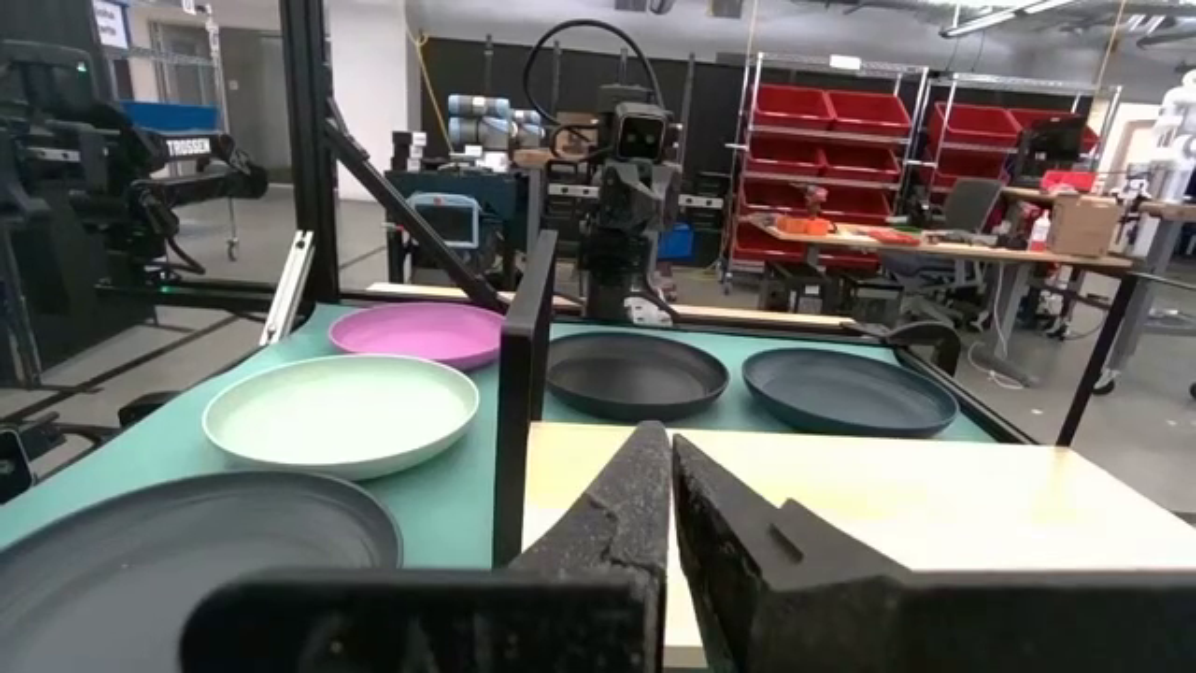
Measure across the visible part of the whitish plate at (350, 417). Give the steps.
Real size: about 19.2 cm
Opposite edges: (204, 417), (471, 417)
Size in the image = 471 - 204 = 267 px
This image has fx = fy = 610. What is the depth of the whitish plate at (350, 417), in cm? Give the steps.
Distance = focal length * real size / size in the image = 610 * 19.2 / 267 = 43.9 cm
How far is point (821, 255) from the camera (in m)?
3.064
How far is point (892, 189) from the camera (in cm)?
366.0
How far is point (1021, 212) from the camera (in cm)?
305.2
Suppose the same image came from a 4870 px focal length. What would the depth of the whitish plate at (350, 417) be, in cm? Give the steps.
Distance = focal length * real size / size in the image = 4870 * 19.2 / 267 = 350.2 cm
